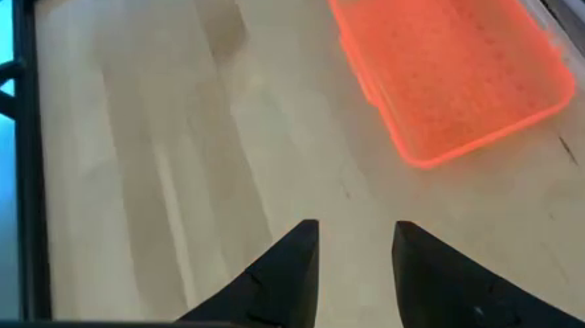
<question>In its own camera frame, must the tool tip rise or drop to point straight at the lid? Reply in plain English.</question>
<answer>To point right at the lid, the image-frame shift for the gripper is up.</answer>
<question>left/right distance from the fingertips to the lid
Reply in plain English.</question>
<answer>The side offset from the fingertips to the lid works out to 10.2cm right.</answer>
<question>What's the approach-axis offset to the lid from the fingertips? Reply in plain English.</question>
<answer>The approach-axis offset between the TCP and the lid is 29.0cm.</answer>
